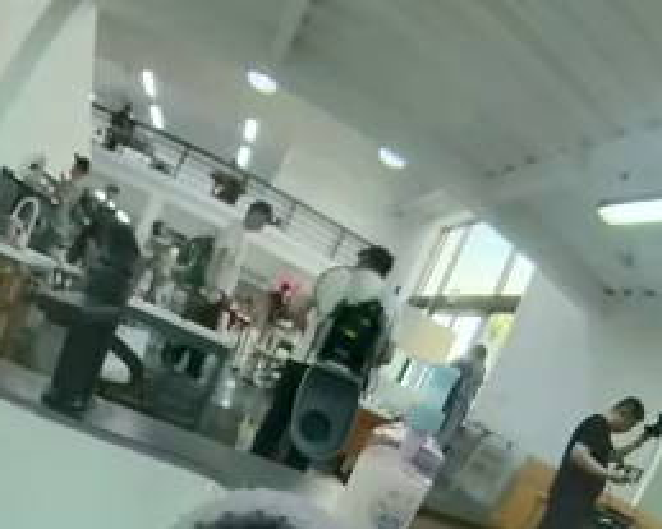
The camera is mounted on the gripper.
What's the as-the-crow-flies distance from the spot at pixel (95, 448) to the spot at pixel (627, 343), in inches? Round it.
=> Estimated: 175 in.
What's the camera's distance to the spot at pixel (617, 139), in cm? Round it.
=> 221 cm or so.
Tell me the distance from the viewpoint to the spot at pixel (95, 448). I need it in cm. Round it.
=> It's roughly 30 cm from the lens.
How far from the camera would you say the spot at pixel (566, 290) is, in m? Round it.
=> Roughly 3.72 m from the viewpoint.
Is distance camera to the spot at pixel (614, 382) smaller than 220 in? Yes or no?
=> Yes
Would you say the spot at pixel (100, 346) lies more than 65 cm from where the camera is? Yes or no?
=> No
